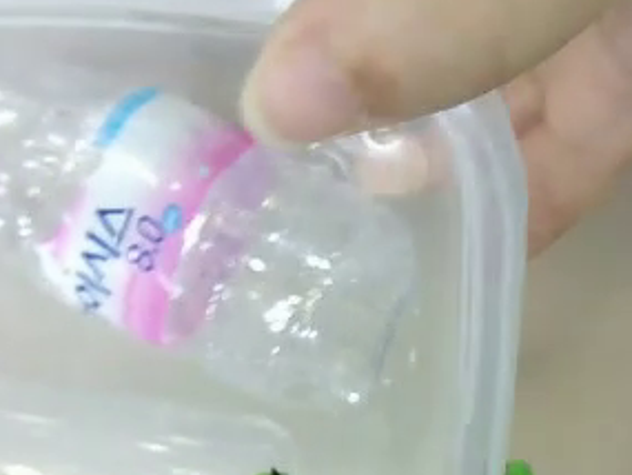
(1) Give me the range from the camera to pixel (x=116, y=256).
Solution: Estimated at 17.4cm.
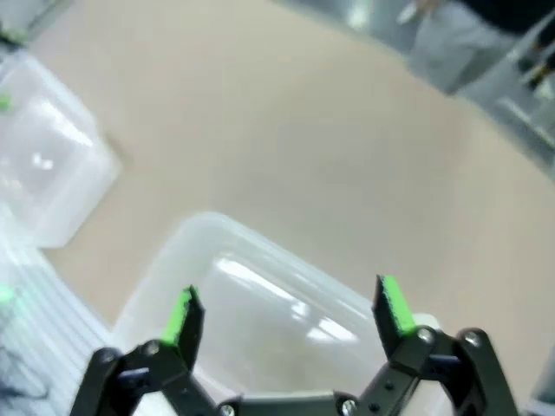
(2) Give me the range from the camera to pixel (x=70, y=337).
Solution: Estimated at 36.3cm.
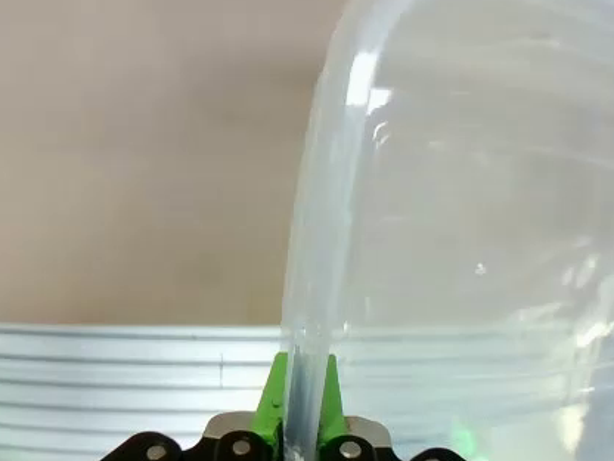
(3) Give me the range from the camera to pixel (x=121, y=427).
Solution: Estimated at 55.4cm.
